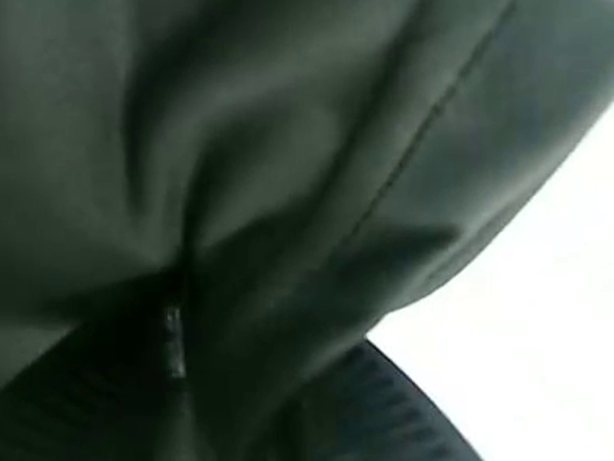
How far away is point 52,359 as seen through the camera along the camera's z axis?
10.5cm

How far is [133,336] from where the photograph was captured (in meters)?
0.113

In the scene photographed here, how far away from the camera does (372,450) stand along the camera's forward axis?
0.090 meters

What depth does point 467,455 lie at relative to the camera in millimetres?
91

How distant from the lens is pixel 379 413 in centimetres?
9.7

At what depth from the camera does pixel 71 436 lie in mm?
90

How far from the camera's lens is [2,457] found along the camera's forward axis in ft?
0.280

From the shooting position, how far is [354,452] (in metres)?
0.090

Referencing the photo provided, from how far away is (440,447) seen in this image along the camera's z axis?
0.092m
